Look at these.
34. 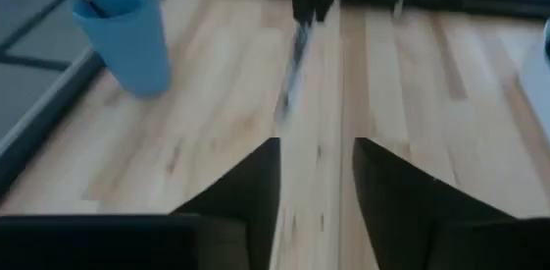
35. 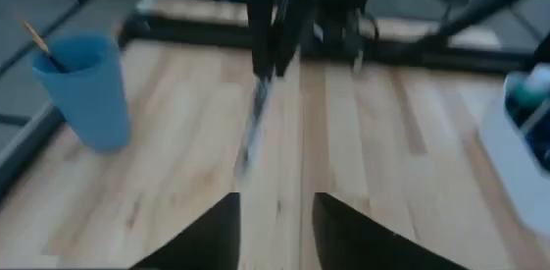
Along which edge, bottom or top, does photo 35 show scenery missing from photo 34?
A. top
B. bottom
A.
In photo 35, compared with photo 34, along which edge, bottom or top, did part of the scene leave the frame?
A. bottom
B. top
A.
